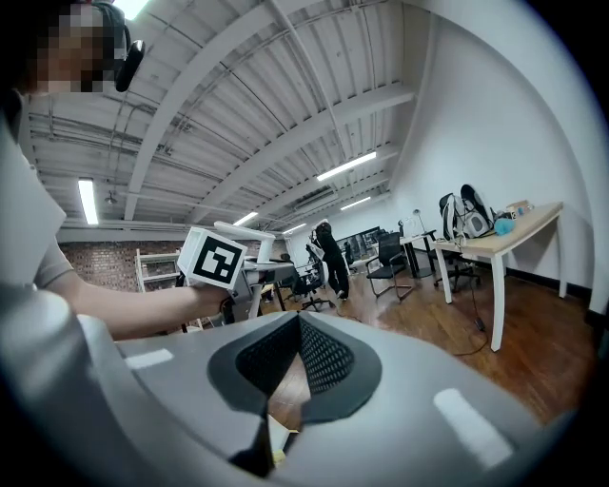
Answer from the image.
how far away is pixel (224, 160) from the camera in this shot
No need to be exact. 85 in.
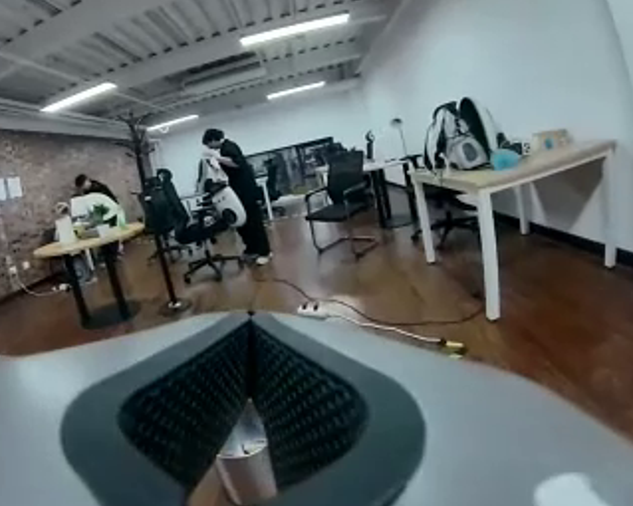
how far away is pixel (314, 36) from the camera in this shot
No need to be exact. 161 in.
